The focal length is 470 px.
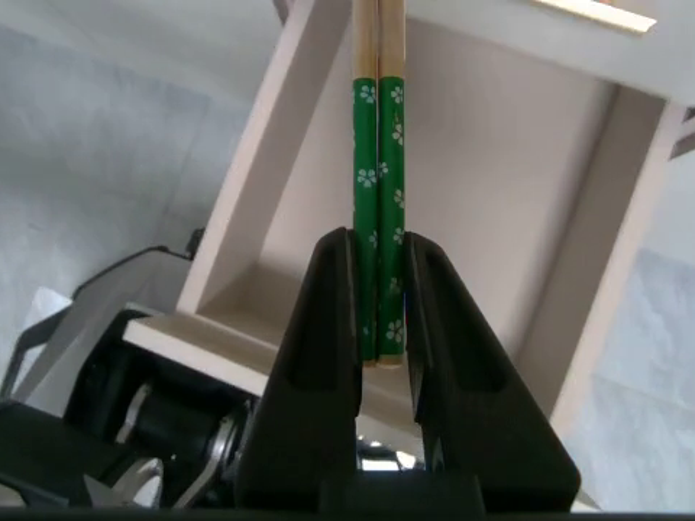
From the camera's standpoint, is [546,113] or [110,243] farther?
[110,243]

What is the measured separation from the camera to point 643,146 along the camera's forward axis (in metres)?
0.390

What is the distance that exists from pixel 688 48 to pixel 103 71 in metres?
1.021

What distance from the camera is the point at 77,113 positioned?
966mm

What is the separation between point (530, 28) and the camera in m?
0.294

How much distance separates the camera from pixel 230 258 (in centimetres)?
45.0

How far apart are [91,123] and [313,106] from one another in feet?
2.171

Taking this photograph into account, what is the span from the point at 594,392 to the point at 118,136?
103.5 cm

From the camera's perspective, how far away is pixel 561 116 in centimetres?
49.9

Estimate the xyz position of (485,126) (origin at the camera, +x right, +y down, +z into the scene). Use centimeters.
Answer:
(14.9, -14.5, 51.1)

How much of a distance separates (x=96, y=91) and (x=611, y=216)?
98.3 cm

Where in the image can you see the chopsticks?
[378, 130]

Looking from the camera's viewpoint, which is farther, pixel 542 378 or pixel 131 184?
pixel 131 184

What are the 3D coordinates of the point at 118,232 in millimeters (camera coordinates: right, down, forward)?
(-466, -57, 951)

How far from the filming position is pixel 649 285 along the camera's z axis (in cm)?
81.6

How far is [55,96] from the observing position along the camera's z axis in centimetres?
97.0

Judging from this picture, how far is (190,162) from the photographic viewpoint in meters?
0.942
